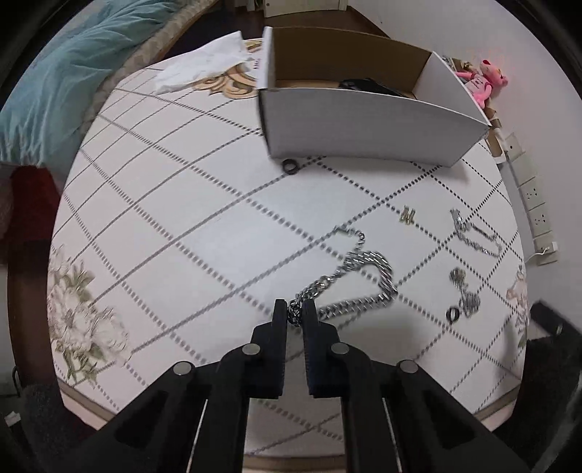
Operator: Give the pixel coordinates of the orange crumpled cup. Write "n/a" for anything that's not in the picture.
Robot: n/a
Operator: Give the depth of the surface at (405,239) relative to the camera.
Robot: 15.6 cm
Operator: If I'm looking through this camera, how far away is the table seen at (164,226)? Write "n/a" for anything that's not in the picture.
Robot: 15.7 cm
